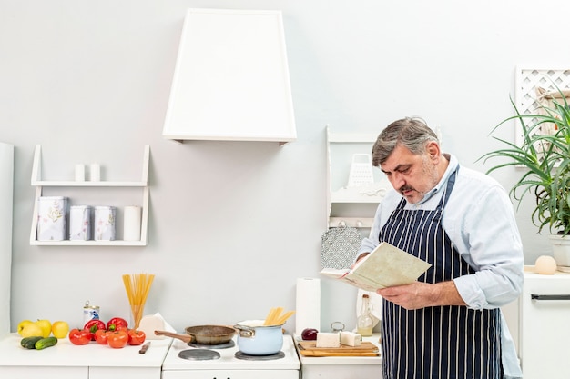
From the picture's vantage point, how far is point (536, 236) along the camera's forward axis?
335 cm

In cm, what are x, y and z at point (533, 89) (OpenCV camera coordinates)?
(126, -51, 333)

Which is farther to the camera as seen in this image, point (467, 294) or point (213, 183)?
point (213, 183)

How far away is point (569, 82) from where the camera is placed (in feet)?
11.0

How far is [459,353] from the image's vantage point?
2.16 metres

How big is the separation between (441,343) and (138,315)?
1.55 metres

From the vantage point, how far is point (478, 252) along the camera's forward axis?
208cm

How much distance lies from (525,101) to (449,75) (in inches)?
16.0

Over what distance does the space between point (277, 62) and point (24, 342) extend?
1.65 m

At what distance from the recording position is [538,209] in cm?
318

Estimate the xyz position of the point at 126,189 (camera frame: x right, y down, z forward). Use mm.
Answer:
(-784, 0, 3248)

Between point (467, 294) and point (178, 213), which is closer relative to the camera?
point (467, 294)

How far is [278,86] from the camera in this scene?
294 centimetres

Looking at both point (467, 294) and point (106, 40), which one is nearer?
point (467, 294)

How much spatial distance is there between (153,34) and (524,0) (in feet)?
6.20

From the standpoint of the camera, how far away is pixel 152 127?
3.27 metres

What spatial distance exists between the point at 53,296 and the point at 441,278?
77.3 inches

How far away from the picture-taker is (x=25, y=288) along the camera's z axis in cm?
321

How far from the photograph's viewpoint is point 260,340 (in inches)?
108

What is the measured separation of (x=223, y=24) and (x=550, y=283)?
5.99ft

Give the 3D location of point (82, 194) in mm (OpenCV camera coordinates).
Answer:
(-997, 27, 3238)
